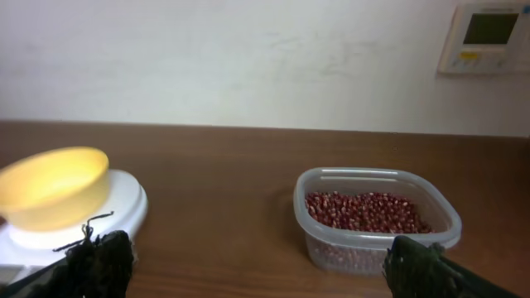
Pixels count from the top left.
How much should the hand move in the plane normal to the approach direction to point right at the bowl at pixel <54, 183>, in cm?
Left 27.8 centimeters / down 11.7 centimeters.
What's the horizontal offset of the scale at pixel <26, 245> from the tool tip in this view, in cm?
Left 25.1 centimeters.
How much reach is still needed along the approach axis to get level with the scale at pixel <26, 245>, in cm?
About 14.1 centimeters.
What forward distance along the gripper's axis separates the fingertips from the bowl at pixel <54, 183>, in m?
About 0.228 meters.
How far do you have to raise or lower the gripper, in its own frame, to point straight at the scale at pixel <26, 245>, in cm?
Down 14.0 centimeters.
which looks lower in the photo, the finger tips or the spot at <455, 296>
The spot at <455, 296>.
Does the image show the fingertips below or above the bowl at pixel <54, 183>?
Below.
